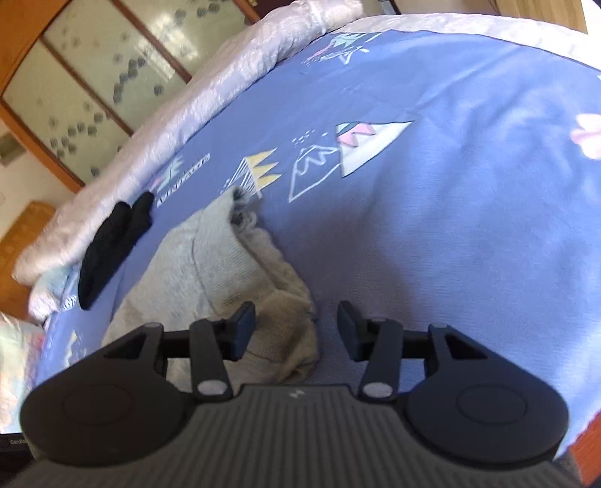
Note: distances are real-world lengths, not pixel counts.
Going straight from pixel [73, 344] to pixel [305, 79] covers 76 cm.
Pixel [469, 240] lies at roughly 14 cm from the camera.
The camera sees pixel [189, 67] at a depth of 162 cm.
The vector from pixel [189, 67] to pixel [378, 38] has a length of 176 cm.
Measured from the camera, the closer of pixel [307, 213] and pixel [298, 342] is pixel [298, 342].
